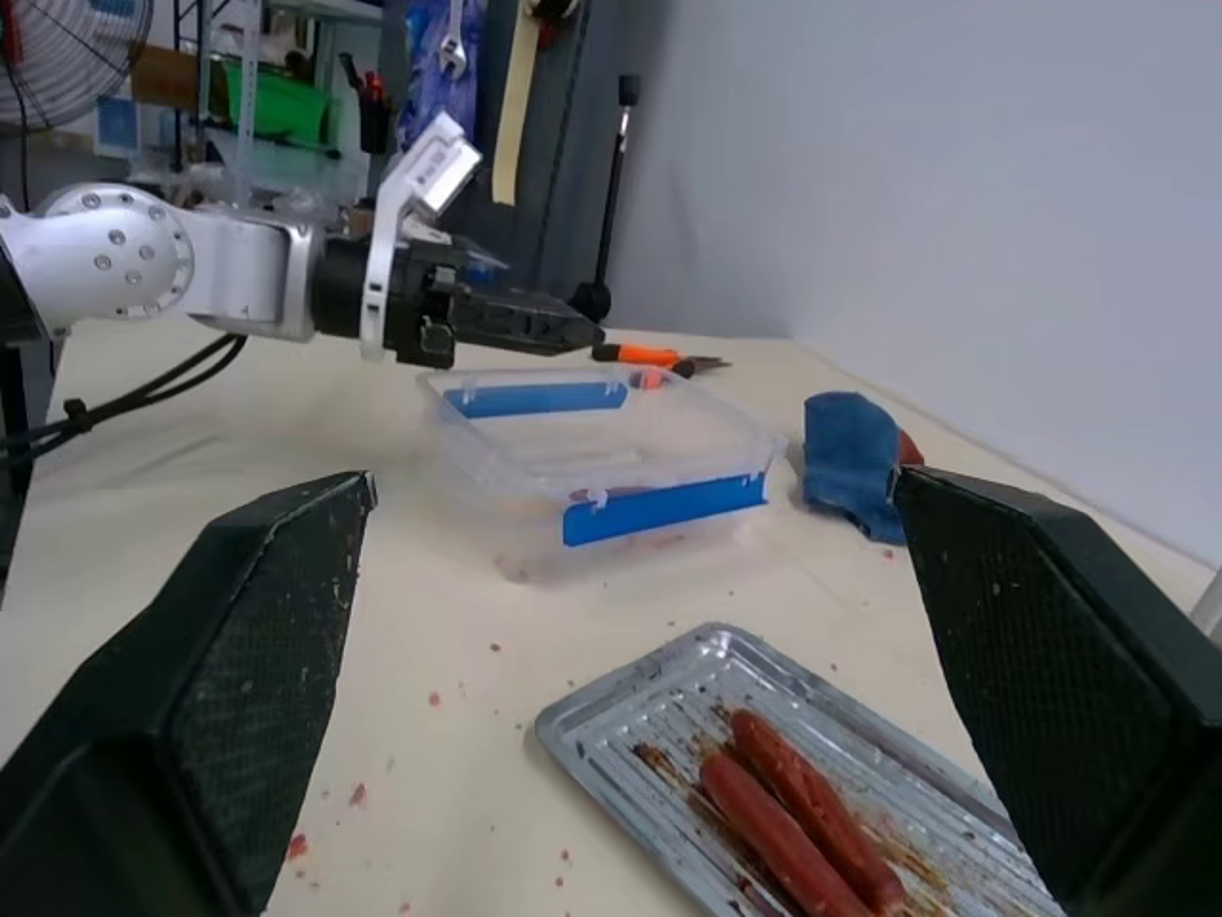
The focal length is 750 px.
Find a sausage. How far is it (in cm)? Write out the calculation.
Pixel: (753, 812)
Opposite edges: (761, 859), (799, 827)
Apparent size = √((799 − 761)² + (859 − 827)²) = 50 px
Actual size ≈ 1.8 cm
Distance = focal length × actual size ÷ apparent size = 750 × 1.8 ÷ 50 = 27.0 cm
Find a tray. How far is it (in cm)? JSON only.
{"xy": [631, 734], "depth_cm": 31.1}
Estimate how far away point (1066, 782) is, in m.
0.07
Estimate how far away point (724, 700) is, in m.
0.34
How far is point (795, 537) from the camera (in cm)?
52.6
